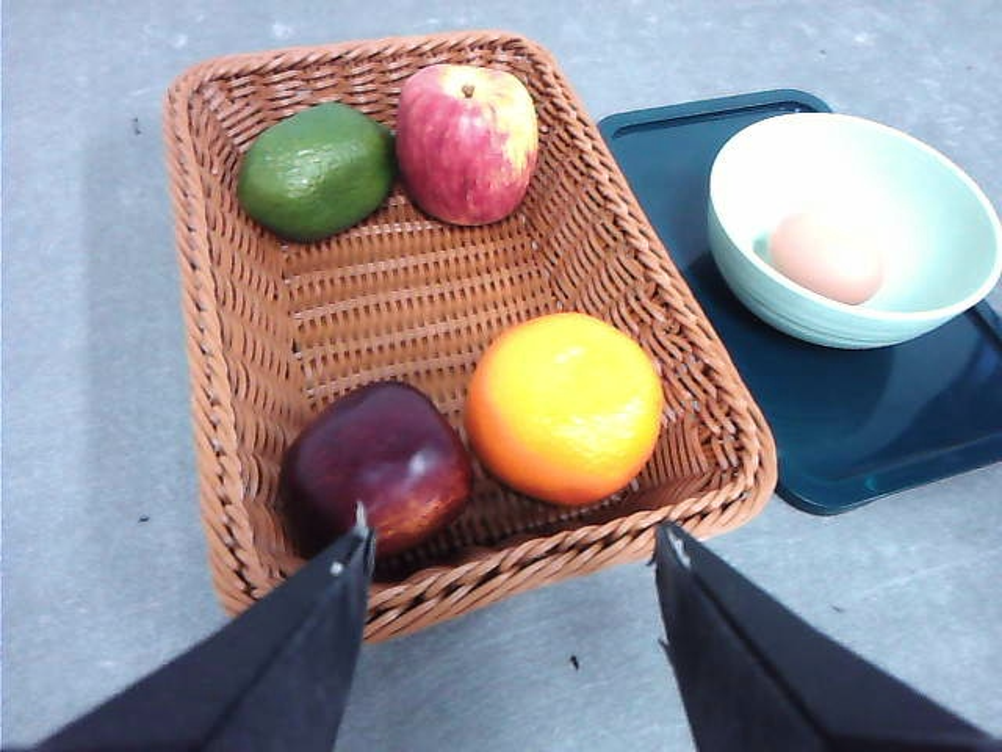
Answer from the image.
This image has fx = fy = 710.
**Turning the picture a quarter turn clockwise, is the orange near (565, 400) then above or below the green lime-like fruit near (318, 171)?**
Below

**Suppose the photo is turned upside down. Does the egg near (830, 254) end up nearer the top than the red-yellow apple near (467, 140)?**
Yes

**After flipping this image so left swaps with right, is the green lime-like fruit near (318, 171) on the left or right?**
Right

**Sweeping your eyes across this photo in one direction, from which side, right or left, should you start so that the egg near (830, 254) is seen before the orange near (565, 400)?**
Right

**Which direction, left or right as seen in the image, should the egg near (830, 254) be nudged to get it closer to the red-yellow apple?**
Left

